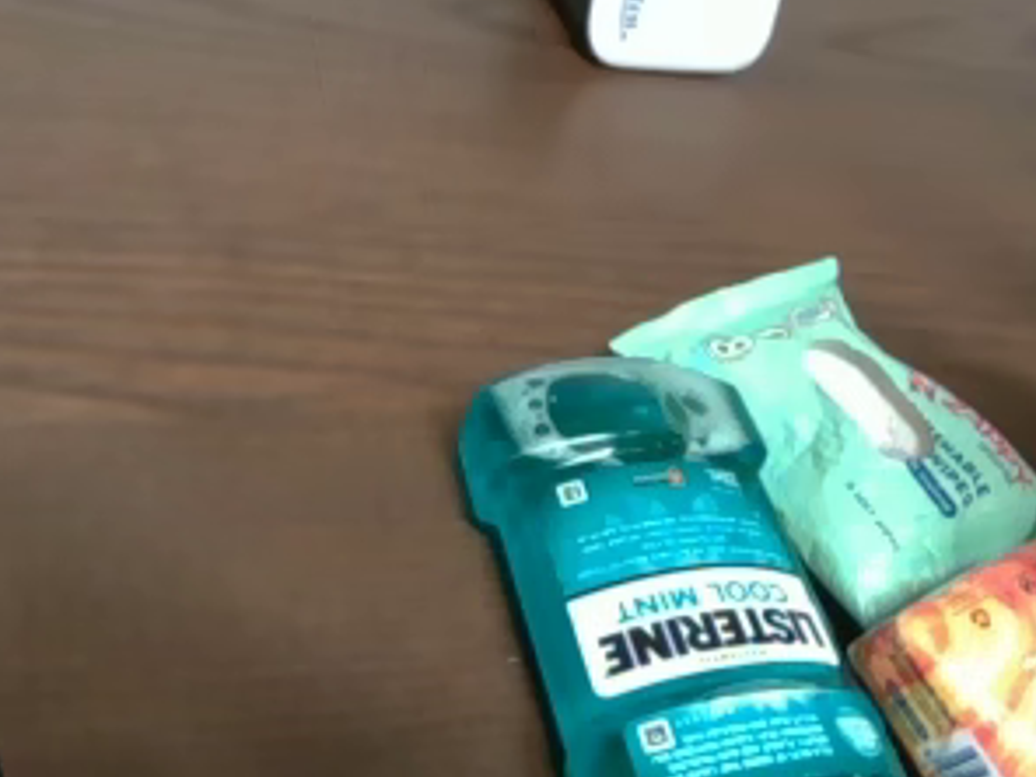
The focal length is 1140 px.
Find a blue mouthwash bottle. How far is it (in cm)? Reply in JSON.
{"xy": [733, 768], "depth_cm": 21.2}
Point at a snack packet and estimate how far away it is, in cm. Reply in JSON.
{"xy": [1013, 691], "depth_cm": 23.7}
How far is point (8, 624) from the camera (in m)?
0.24
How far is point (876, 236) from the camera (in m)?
0.44
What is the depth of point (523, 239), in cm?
38.5
